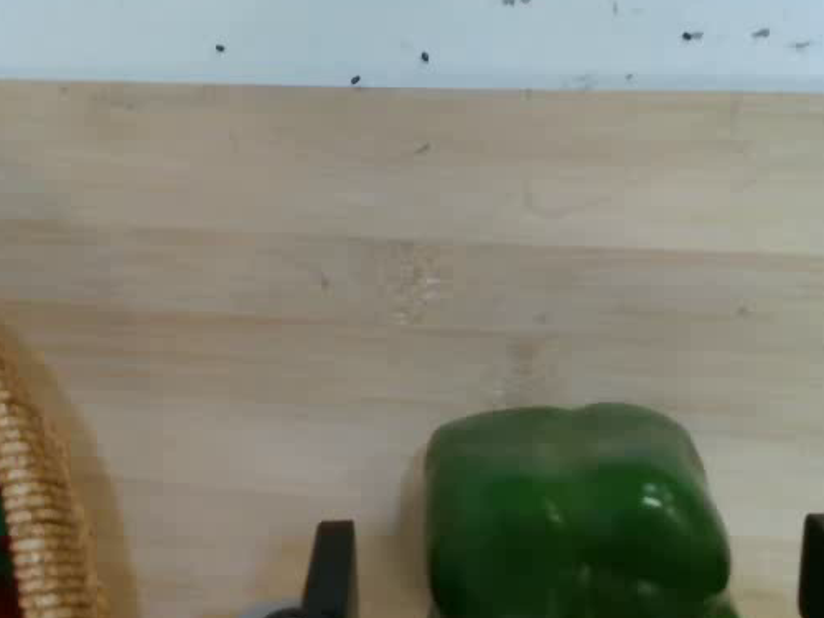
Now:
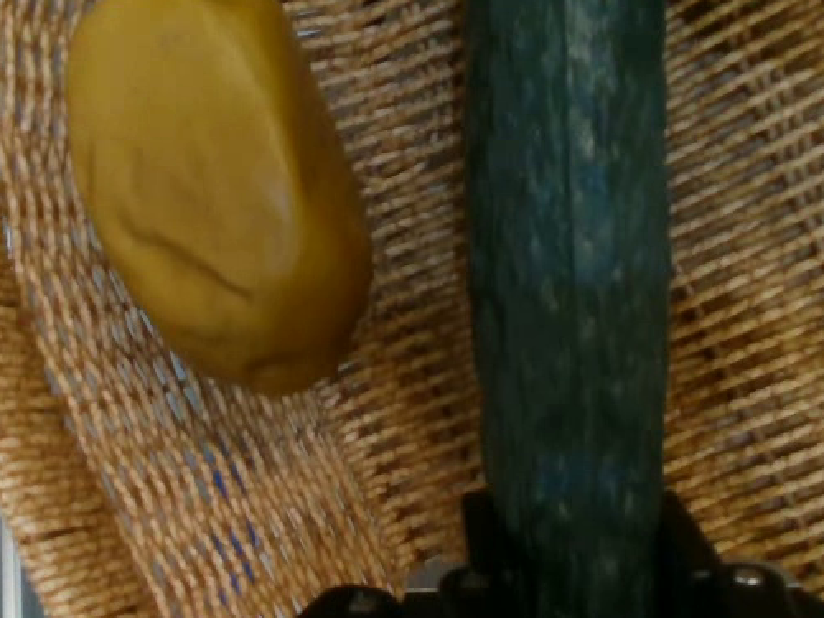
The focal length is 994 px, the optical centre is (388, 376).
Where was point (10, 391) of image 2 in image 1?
out of view
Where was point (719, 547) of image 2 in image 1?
out of view
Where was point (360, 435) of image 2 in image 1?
out of view
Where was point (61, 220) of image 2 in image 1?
out of view
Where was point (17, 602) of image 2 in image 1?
out of view
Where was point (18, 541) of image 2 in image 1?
out of view
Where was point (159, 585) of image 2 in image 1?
out of view
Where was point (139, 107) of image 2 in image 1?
out of view
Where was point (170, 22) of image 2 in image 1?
out of view
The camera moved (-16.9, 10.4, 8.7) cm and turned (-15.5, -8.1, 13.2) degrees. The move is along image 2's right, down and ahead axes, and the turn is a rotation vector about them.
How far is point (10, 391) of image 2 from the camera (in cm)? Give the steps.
In image 1: out of view, so can't triangulate
Estimated depth ≈ 20.7 cm
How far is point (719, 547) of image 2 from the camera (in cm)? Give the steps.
In image 1: out of view, so can't triangulate
Estimated depth ≈ 22.3 cm
